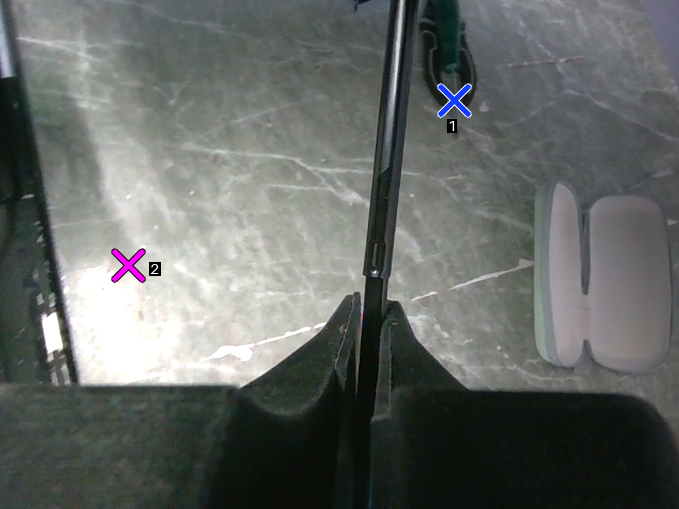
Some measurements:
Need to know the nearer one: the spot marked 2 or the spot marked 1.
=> The spot marked 2
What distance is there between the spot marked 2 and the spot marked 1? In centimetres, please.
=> 36.0 centimetres
